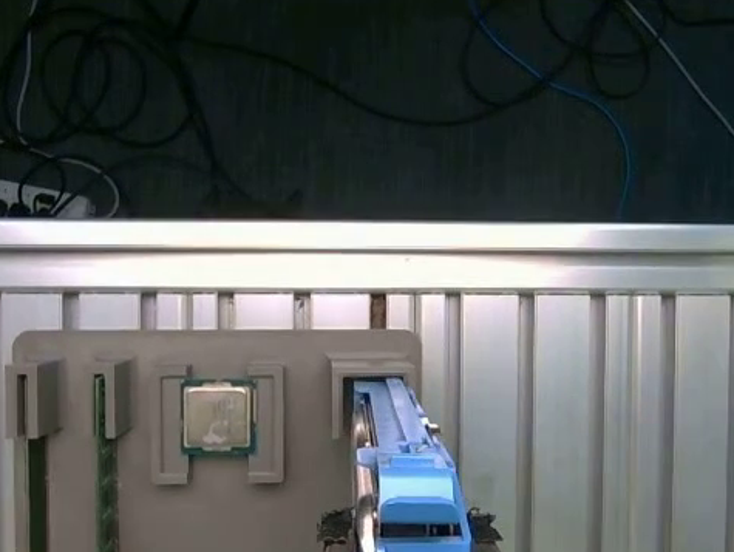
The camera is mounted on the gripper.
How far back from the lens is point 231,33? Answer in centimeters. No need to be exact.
114 cm

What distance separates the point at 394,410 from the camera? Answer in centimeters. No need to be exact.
20 cm

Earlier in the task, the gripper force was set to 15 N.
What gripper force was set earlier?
15 N

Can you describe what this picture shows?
A grey fixture holding a processor chip and other parts sits on a ribbed metal surface, with a blue device at its right side and loose cables on the dark floor beyond.

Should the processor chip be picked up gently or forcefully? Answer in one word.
Gently

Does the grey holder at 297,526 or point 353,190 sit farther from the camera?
point 353,190

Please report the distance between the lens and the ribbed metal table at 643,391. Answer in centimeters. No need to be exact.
33 cm

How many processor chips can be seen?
There is one processor chip.

